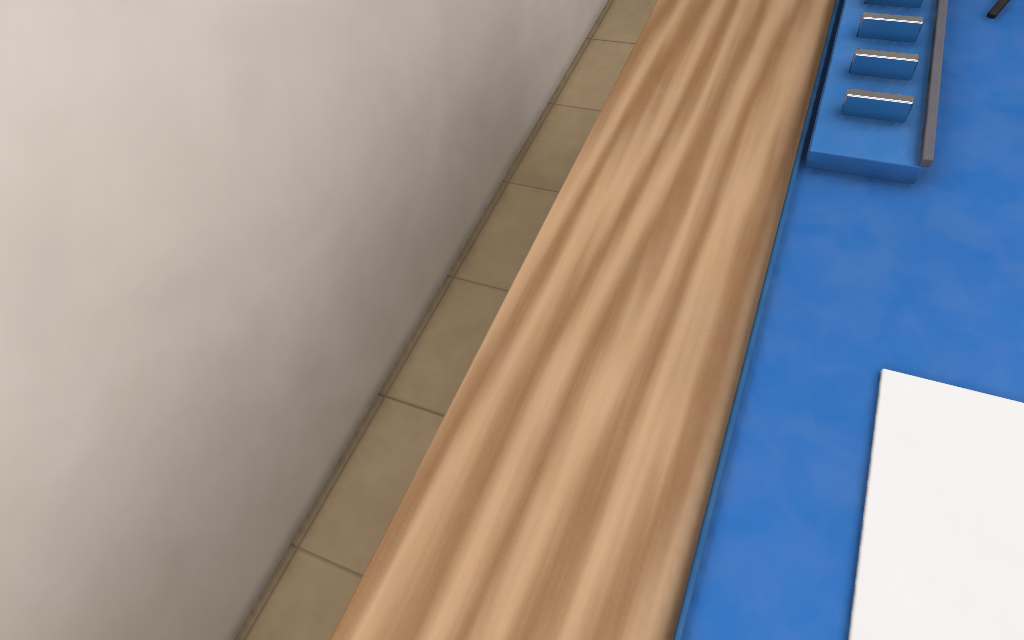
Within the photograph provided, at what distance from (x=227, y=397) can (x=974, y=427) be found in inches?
37.78

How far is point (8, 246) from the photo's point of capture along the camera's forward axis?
2.194 ft

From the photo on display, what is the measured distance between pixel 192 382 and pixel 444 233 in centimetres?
76.1

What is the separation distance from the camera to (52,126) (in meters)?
0.679

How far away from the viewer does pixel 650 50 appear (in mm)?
812

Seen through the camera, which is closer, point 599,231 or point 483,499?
point 483,499

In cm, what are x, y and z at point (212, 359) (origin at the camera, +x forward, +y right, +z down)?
(97.2, -44.9, 5.9)

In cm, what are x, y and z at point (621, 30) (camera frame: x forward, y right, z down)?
(218.7, 37.0, -97.7)

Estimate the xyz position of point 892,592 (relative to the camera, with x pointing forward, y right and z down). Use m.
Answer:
(0.415, 0.244, 0.175)

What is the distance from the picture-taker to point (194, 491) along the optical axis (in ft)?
3.299

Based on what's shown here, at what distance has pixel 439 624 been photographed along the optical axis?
17.77 inches

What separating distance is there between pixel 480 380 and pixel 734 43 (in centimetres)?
54.9

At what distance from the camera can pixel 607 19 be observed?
223.7 cm

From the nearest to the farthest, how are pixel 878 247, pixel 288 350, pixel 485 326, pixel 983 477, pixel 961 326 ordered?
pixel 983 477, pixel 961 326, pixel 878 247, pixel 288 350, pixel 485 326

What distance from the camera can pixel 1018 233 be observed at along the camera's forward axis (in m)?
0.570

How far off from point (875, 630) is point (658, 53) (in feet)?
2.176

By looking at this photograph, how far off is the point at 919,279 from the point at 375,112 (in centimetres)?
94.4

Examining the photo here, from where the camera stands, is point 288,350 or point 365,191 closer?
point 288,350

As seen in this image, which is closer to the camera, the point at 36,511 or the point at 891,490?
the point at 891,490

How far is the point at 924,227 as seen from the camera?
58.7 cm

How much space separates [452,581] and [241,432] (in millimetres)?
728

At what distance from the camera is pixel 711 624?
1.386 feet

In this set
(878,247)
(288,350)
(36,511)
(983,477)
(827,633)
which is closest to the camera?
(827,633)
